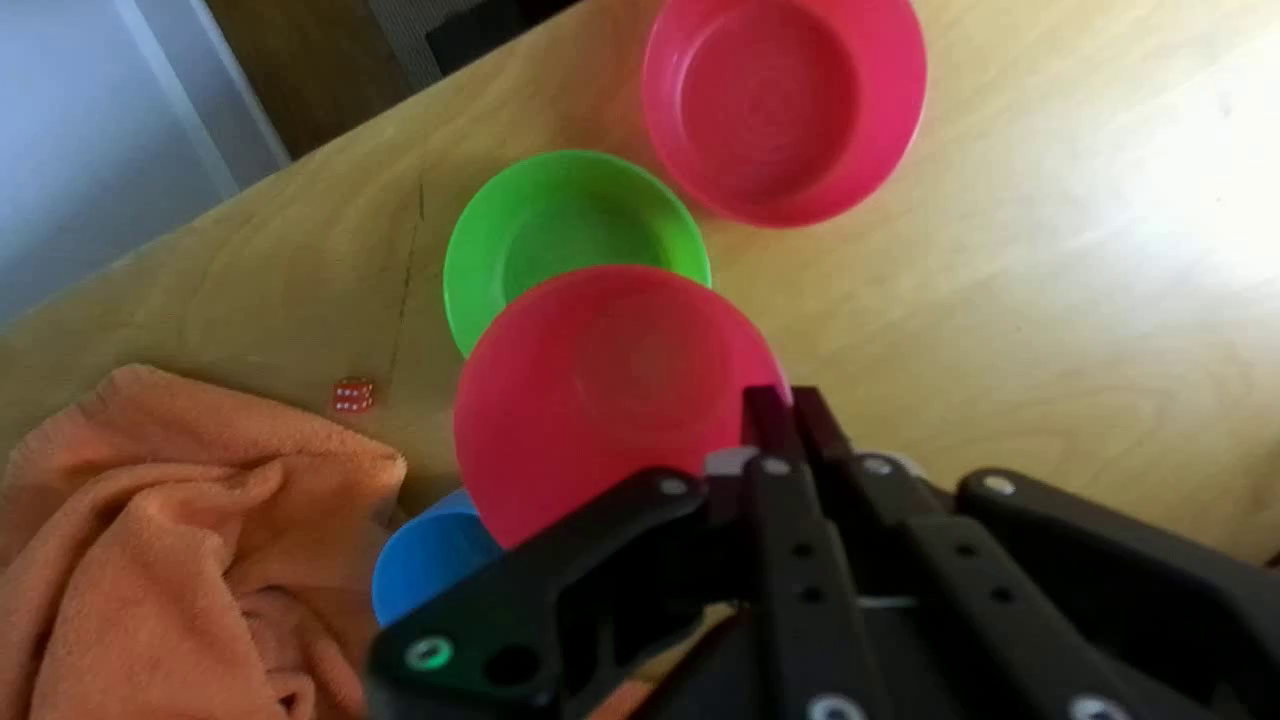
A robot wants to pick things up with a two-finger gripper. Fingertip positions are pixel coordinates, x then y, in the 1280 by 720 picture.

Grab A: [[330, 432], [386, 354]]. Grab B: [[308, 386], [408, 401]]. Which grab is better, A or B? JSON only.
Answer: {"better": "B", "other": "blocked"}

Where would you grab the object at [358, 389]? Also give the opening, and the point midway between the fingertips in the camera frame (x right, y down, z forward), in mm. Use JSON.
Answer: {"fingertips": [[322, 390], [394, 395]], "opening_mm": 38, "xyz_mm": [-149, 16, 383]}

